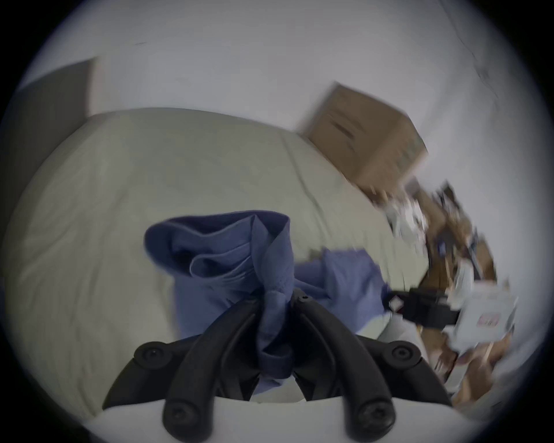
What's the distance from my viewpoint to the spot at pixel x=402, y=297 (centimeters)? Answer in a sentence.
In this image, the depth of the spot at pixel x=402, y=297 is roughly 17.0 cm.
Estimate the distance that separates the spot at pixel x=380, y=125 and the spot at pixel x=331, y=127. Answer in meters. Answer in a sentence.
The distance from the spot at pixel x=380, y=125 to the spot at pixel x=331, y=127 is 0.336 m.
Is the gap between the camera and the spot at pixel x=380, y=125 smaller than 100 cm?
Yes.
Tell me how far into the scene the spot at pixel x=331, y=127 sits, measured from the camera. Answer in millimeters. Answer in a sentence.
In this image, the depth of the spot at pixel x=331, y=127 is roughly 875 mm.
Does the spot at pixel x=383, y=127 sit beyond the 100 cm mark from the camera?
No.
